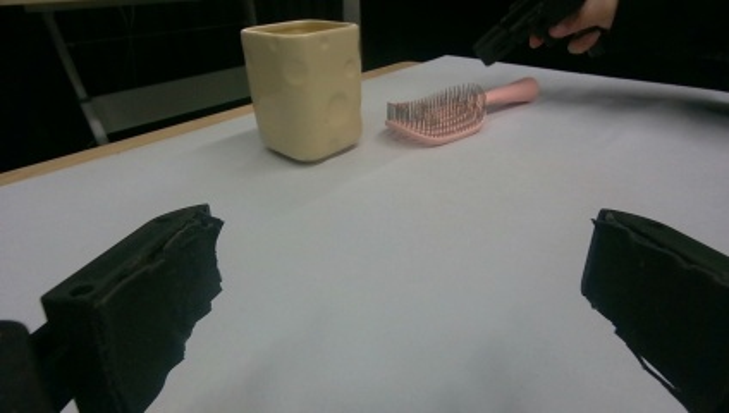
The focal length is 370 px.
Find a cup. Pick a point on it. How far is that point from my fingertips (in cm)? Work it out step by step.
Where the fingertips would meet: pixel (398, 228), depth ≈ 11.2 cm
Cup: pixel (303, 92), depth ≈ 30.6 cm
Ahead = object depth - fingertip depth = 30.6 - 11.2 = 19.4 cm
Right of the fingertips ≈ -5.9 cm
Down from the fingertips ≈ -10.0 cm
Total distance = sqrt(ahead^2 + right^2 + down^2) = sqrt(19.4^2 + (-5.9)^2 + (-10.0)^2) = 22.6 cm
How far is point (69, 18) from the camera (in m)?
1.306
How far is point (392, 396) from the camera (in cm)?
15.8
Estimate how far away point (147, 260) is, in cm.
6.7
